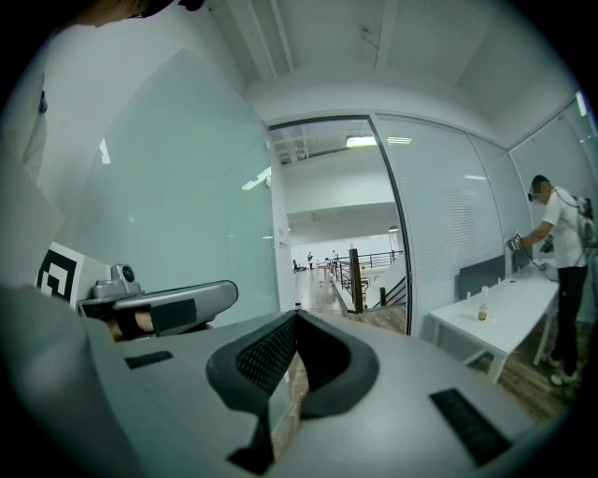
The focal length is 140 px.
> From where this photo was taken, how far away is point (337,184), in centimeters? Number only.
260.0
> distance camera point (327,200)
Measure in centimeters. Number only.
262.6
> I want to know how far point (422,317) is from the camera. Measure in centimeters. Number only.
69.2
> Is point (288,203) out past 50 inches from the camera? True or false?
True
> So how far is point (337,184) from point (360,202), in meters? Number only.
0.555
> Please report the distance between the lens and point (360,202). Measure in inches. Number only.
99.0
